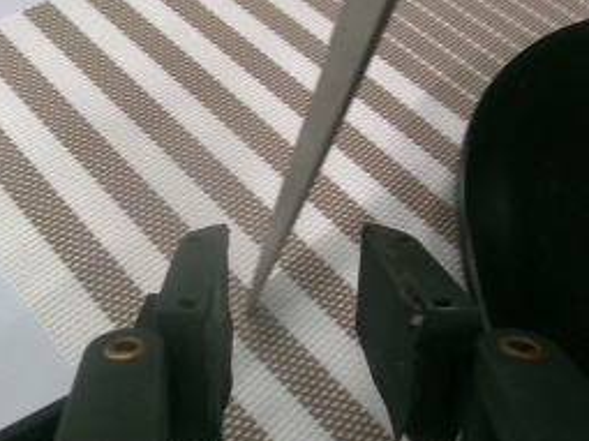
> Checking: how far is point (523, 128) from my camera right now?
Point (523, 128) sits about 16 cm away.
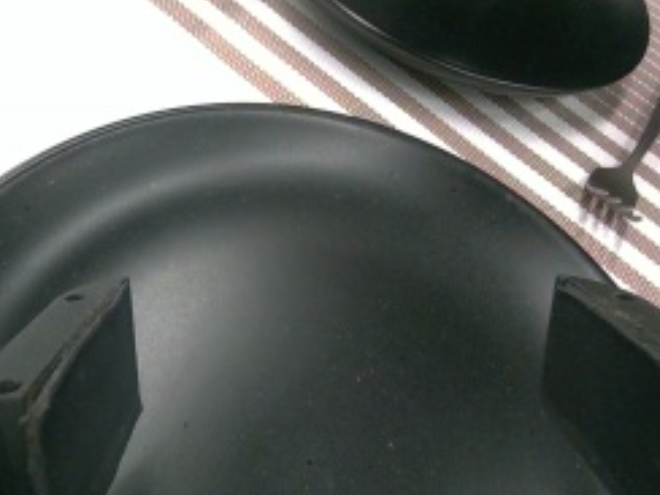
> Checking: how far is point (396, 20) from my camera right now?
Point (396, 20) sits about 28 cm away.
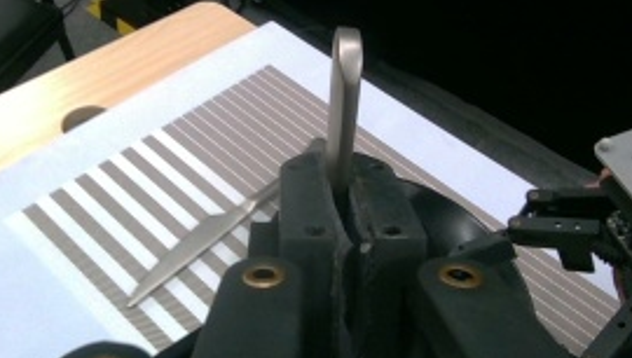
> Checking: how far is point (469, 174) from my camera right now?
Point (469, 174) sits about 51 cm away.
